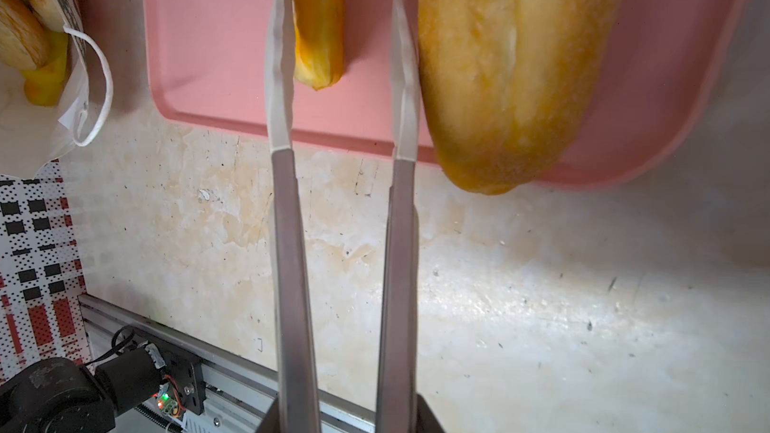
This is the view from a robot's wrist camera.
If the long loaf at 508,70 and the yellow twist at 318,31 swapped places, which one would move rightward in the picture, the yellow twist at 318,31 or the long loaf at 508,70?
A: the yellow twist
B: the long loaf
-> A
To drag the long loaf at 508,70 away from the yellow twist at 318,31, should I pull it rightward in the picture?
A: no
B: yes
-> B
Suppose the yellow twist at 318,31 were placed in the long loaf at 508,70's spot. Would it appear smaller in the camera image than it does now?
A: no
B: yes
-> A
